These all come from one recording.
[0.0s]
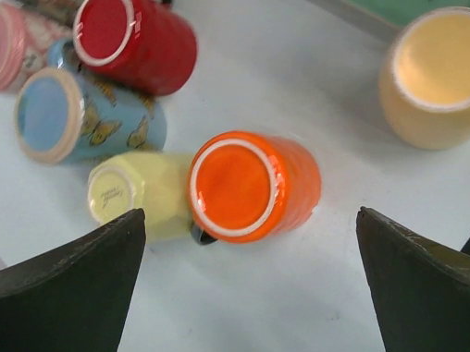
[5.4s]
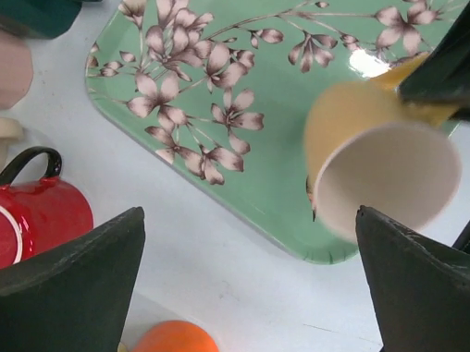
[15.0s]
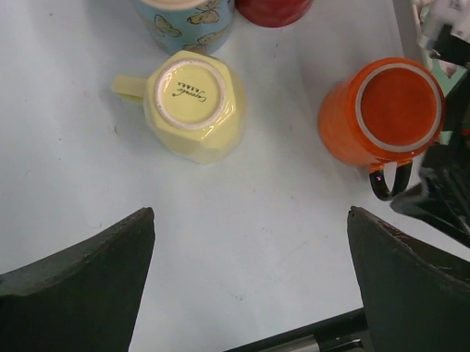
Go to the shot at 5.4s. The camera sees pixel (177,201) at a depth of 35.4 cm.
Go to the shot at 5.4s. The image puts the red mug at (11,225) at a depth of 28.7 cm.
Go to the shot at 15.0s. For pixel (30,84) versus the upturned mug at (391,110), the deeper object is pixel (30,84).
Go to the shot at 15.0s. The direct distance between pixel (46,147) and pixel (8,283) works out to 31.4 cm.
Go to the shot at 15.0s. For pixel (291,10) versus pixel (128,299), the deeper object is pixel (291,10).
